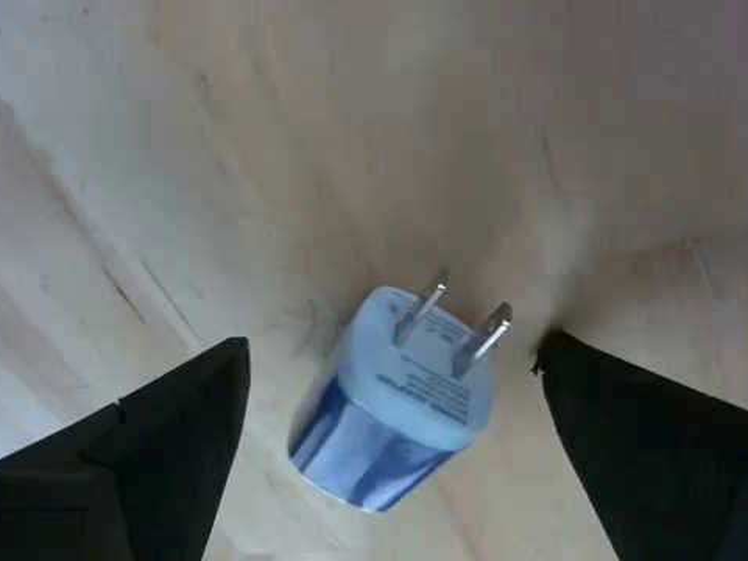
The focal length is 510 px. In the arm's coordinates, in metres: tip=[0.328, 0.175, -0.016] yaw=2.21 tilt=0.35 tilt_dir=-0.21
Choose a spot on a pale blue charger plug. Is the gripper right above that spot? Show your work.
Pale blue charger plug: at (402, 396)
Spot straight below the gripper: (411, 367)
Error right in the picture ≈ 0.003 m
Error up in the picture ≈ 0.018 m (measured parallel to the ground, though from here the point appears below the landing spot)
Picture right, in the arm's axes = (cos(yaw), sin(yaw)) = (cos(2.21), sin(2.21)) = (-0.597, 0.803)
Picture up, in the arm's axes = (-sin(yaw), cos(yaw)) = (-0.803, -0.597)
Move = error right × picture right + error up × picture up = 0.003 × (-0.597, 0.803) + 0.018 × (-0.803, -0.597) = (-0.016, -0.008) m
Target = tip + move = (0.328, 0.175) + (-0.016, -0.008) = (0.312, 0.167) m
Distance to move = √((-0.016)² + (-0.008)²) = 0.018 m
Lined up (within 0.02 m)? 0.018 < 0.02, so yes
